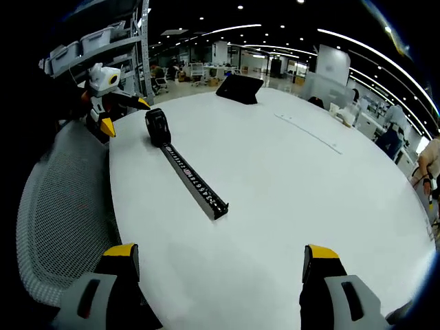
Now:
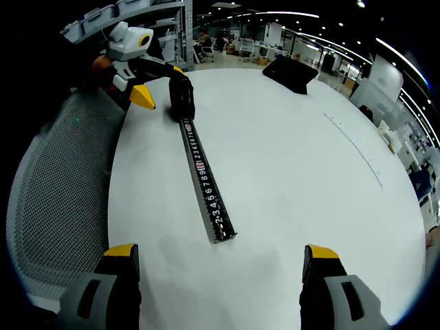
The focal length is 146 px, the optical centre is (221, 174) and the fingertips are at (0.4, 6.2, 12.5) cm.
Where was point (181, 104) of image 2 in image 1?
[159, 132]
